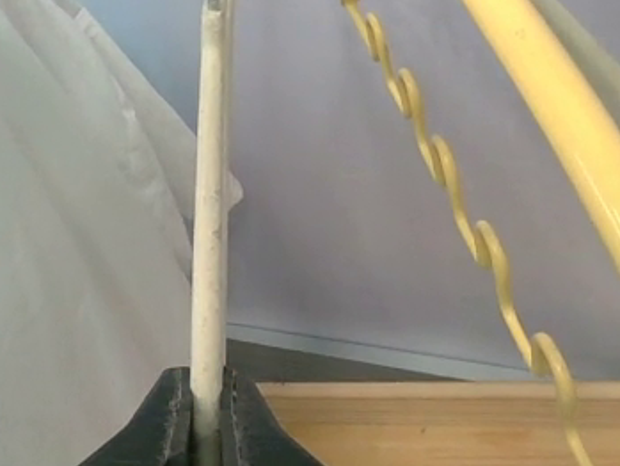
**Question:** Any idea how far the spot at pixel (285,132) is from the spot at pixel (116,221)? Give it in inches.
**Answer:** around 7.1 in

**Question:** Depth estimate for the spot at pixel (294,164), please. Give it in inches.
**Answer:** around 21.9 in

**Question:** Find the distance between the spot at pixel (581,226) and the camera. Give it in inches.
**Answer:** around 20.3 in

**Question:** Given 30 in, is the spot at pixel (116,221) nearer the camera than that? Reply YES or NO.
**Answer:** YES

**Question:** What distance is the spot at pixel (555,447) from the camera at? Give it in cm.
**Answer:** around 58.2 cm

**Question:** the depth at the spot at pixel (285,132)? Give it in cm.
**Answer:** around 53.5 cm

